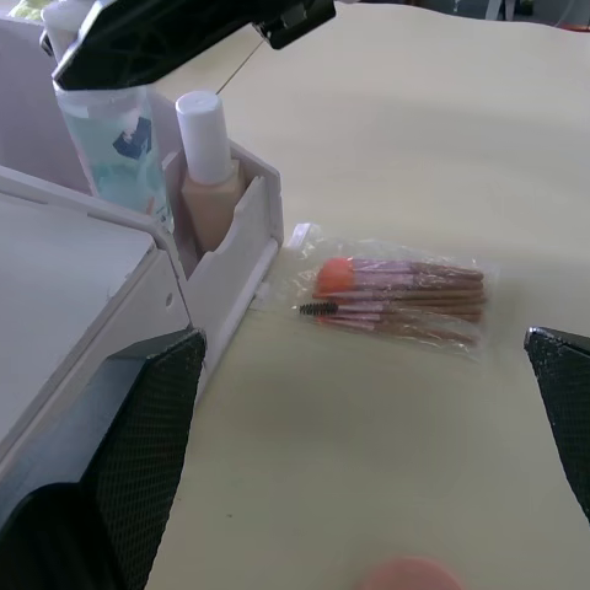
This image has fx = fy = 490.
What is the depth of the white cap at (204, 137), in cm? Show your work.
Real size ~ 4.8 cm
Edges: (195, 91), (214, 183)
Apparent size = sqrt((214 - 195)**2 + (183 - 91)**2) = 94 px
Depth = focal length * real size / apparent size = 490 * 4.8 / 94 = 25.0 cm
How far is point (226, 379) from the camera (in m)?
0.279
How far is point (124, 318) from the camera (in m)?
0.174
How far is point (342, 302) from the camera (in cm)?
30.7
